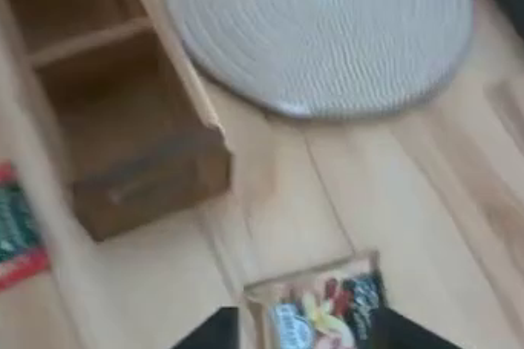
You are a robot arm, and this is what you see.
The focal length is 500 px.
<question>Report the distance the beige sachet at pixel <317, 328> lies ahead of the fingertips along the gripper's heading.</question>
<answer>The forward offset of the beige sachet at pixel <317, 328> from the gripper's fingertips along the tool axis is 125 millimeters.</answer>
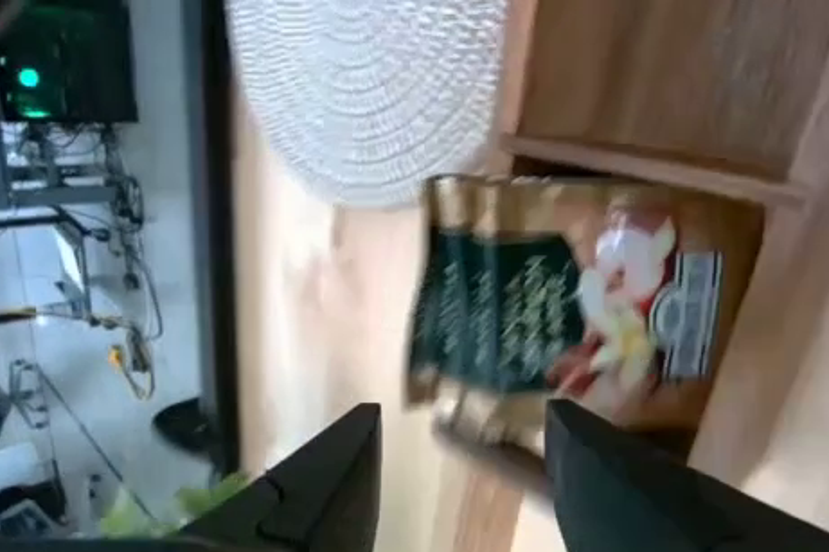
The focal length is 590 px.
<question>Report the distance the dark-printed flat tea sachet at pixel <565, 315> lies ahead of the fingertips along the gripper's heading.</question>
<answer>The forward offset of the dark-printed flat tea sachet at pixel <565, 315> from the gripper's fingertips along the tool axis is 42 millimeters.</answer>
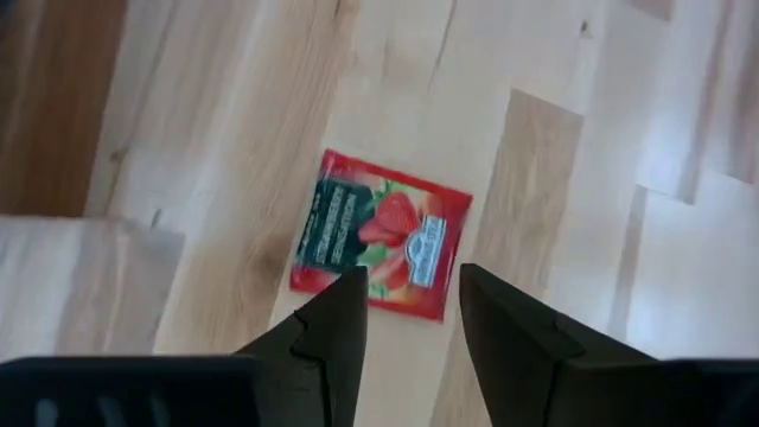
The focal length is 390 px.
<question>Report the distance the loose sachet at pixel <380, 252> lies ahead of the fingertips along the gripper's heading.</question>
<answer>The forward offset of the loose sachet at pixel <380, 252> from the gripper's fingertips along the tool axis is 67 millimeters.</answer>
